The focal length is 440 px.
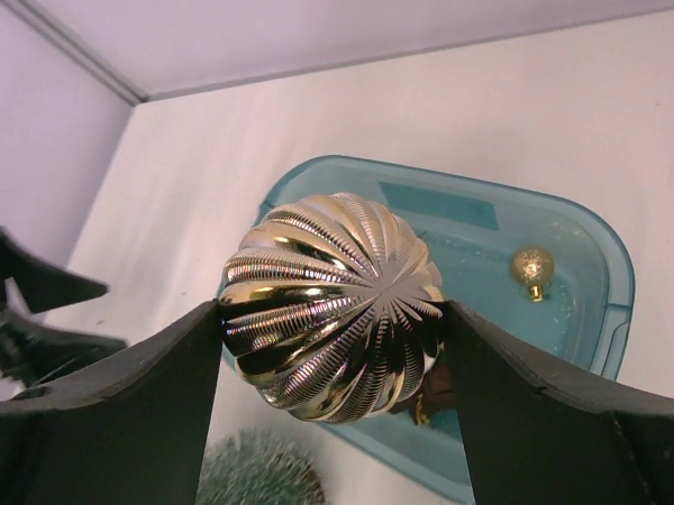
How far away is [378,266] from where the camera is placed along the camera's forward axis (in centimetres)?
13.2

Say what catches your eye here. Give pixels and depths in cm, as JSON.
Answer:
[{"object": "small gold glitter ball", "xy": [531, 266], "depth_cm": 39.3}, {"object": "ribbed gold ball ornament", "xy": [333, 304], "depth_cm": 12.4}]

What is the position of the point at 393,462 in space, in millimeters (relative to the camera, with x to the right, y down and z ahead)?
(44, 163, 335)

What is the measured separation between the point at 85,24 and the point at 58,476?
2.901ft

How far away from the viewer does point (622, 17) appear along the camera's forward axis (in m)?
0.49

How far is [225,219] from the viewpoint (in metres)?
0.64

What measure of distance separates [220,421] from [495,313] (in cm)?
33.7

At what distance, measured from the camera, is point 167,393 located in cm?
9.7

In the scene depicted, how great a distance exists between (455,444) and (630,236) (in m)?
0.25

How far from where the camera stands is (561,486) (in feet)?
0.23

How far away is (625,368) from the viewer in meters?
0.36

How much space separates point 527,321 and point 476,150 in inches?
8.04

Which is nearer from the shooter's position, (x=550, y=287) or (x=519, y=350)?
(x=519, y=350)

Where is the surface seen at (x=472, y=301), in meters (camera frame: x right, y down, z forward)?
(0.135, 0.049, 0.438)

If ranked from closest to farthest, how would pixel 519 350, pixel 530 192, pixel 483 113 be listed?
1. pixel 519 350
2. pixel 530 192
3. pixel 483 113

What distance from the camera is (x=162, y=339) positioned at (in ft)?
0.35

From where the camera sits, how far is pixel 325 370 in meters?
0.12
